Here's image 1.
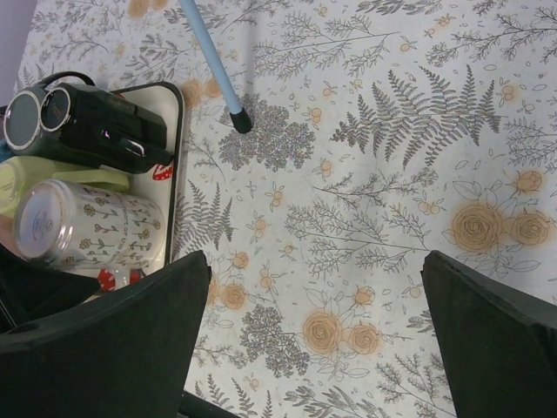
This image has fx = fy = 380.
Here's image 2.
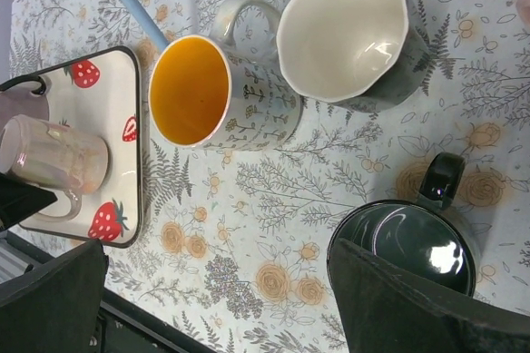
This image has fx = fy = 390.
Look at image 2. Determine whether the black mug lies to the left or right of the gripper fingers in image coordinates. right
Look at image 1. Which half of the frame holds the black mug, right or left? left
